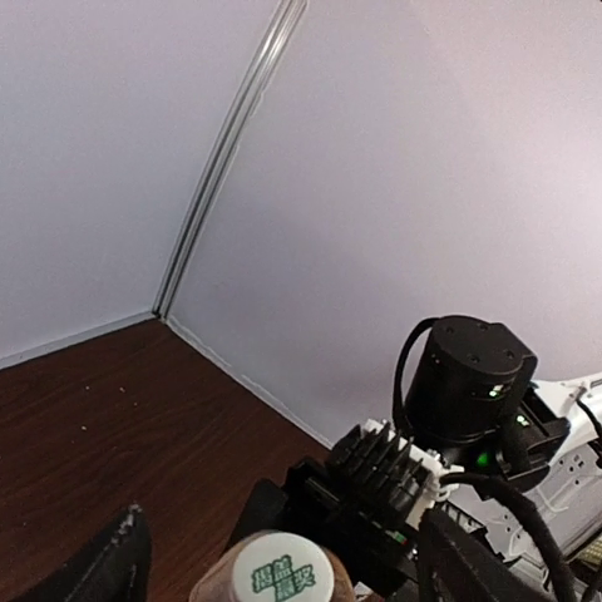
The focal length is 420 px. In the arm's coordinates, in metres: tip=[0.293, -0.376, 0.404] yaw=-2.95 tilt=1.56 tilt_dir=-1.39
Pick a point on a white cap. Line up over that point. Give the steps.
White cap: at (281, 567)
Where the gripper would land: (258, 563)
Gap right in the image ≈ 0.006 m
Gap up in the image ≈ -0.001 m
Image right, in the arm's axes = (cos(yaw), sin(yaw)) = (cos(-2.95), sin(-2.95)) = (-0.982, -0.190)
Image up, in the arm's axes = (-sin(yaw), cos(yaw)) = (0.190, -0.982)
Move = gap right * image right + gap up * image up = 0.006 * (-0.982, -0.190) + (-0.001) * (0.190, -0.982) = (-0.006, 0.000) m
Target = tip + move = (0.293, -0.376) + (-0.006, 0.000) = (0.287, -0.376) m
Length of the move = sqrt((-0.006)^2 + 0.000^2) = 0.006 m
Lined up to begin with (within 0.02 m)? 0.006 < 0.02, so yes
